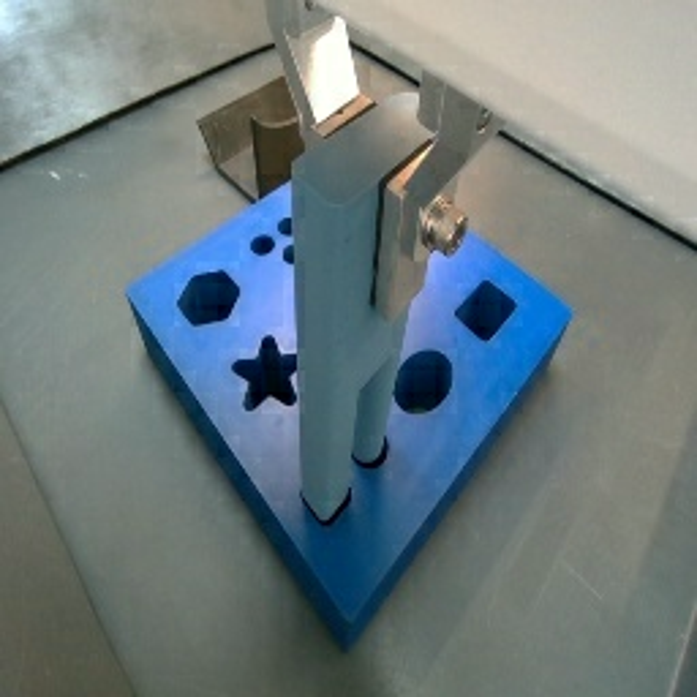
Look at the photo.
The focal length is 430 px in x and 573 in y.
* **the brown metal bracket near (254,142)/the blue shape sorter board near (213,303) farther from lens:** brown metal bracket
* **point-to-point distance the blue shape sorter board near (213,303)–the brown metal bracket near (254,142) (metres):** 0.135
